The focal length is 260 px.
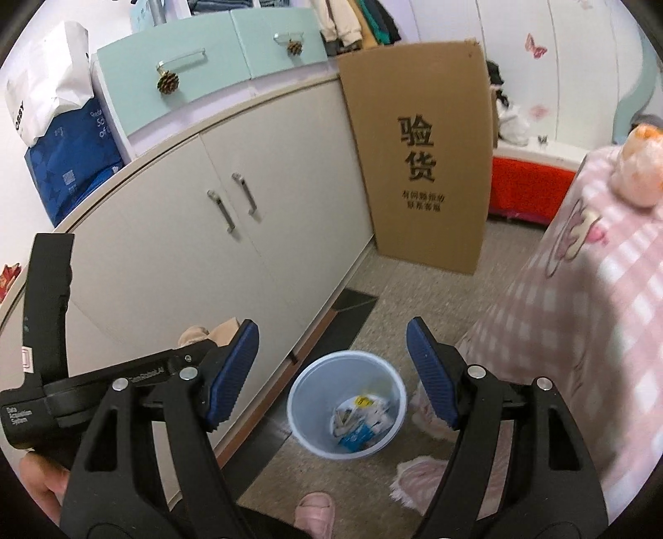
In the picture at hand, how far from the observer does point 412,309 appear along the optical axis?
0.876m

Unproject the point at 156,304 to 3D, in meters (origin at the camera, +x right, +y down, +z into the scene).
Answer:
(-0.337, 0.094, 0.396)

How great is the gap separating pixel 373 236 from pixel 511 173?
0.702 meters

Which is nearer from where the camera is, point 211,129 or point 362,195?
point 211,129

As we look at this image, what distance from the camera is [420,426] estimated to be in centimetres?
44.6

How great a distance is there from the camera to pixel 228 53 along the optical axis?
0.457m

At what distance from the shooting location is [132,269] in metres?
0.346

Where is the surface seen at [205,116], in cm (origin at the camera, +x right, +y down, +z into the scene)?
(-30.6, -33.3, 49.4)

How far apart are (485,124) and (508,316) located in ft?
2.050

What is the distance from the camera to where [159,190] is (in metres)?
0.365

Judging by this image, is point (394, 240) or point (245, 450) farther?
point (394, 240)

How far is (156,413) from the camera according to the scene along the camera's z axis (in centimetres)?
5.7

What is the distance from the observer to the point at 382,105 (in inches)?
25.98

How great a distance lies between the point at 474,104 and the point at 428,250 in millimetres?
577

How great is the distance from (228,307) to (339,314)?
0.481 meters

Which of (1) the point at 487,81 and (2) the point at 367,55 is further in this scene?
(2) the point at 367,55

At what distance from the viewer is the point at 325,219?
798mm
